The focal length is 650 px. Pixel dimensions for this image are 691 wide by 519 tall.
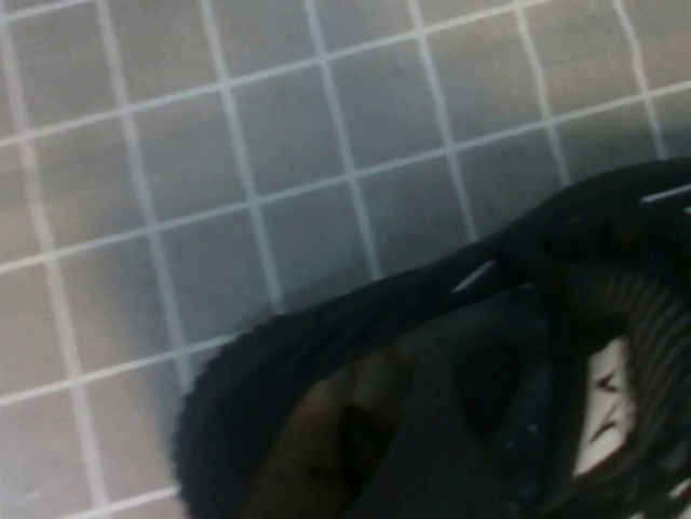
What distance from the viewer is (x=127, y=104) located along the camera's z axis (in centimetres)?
25.2

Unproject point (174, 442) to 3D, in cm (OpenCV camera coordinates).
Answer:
(-5.9, 6.4, 23.9)

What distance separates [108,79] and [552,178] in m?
0.176

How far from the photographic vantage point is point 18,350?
0.242 meters

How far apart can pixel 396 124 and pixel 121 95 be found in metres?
0.107

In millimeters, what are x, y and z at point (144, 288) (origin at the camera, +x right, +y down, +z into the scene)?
(-72, 8, 245)

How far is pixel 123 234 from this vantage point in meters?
0.247

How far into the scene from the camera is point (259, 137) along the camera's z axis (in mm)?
251

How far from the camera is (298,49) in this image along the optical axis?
255 millimetres

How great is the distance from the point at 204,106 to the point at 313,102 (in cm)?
4.2

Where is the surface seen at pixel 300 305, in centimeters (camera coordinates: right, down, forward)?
(-1.4, 1.4, 24.6)

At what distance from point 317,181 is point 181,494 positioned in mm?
126

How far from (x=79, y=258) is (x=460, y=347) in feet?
0.478

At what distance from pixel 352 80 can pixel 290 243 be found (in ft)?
0.225

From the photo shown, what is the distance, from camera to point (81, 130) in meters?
0.250

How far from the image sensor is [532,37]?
0.258 m

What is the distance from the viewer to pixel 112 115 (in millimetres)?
251

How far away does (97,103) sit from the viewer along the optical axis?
0.252m
